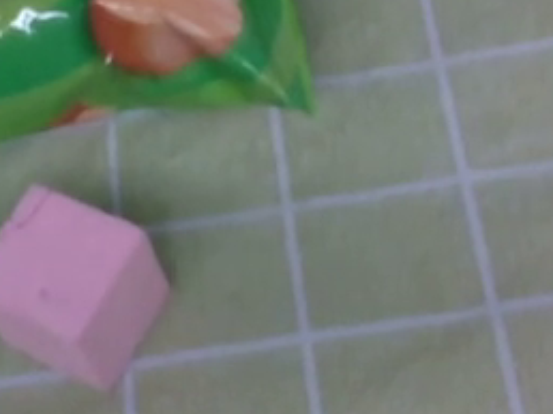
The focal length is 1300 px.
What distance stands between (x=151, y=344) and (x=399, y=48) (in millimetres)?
114

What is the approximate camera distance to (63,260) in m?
0.321

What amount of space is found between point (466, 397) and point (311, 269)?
0.053 m

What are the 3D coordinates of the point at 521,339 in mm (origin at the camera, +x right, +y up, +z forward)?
(61, -33, 334)

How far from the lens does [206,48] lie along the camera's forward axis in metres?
0.337

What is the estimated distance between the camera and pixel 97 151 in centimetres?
37.8

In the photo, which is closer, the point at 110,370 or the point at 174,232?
the point at 110,370

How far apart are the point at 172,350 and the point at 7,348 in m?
0.046

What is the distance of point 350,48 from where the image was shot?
38.6 centimetres

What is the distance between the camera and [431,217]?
1.161 ft

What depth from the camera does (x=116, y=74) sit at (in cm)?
34.6

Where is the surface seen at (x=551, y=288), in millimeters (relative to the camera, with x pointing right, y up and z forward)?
(69, -21, 339)

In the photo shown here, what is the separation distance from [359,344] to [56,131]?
0.113 metres

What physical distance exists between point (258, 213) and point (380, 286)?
0.133 feet

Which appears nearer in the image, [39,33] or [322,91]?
[39,33]

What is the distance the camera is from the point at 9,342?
0.347m

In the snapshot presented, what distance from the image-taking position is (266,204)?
362mm

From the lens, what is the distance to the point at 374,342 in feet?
1.108

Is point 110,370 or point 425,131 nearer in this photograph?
point 110,370

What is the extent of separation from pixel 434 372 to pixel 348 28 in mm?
112

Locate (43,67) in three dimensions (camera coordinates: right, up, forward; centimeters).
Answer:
(-6.2, 3.7, 34.3)
